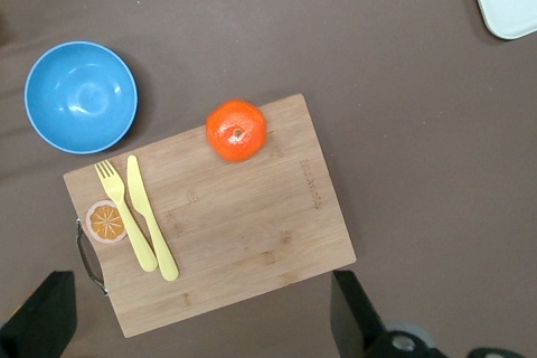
Hey, is the yellow fork at 124,213 within 0.2 m of your fingertips right now?
Answer:
No.
